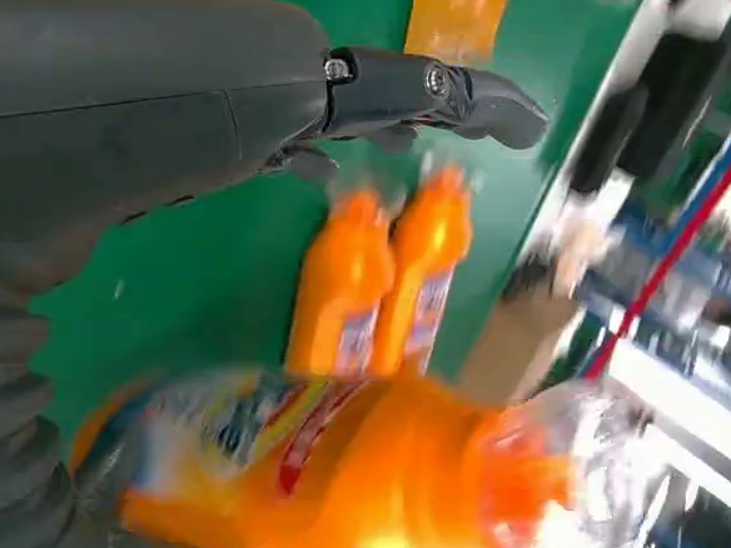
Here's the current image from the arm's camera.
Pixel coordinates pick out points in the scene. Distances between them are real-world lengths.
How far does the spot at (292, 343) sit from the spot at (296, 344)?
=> 1.0 centimetres.
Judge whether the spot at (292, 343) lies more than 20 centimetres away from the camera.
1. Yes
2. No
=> 1
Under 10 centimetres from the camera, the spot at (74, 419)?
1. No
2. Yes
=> 1
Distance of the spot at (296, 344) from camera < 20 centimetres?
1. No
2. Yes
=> 1
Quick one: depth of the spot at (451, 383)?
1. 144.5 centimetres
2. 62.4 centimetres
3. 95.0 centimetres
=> 3
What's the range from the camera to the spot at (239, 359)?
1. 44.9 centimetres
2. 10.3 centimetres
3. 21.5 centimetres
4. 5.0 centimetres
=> 1
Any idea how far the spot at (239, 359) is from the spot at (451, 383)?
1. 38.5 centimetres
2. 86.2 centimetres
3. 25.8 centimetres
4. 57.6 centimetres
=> 4
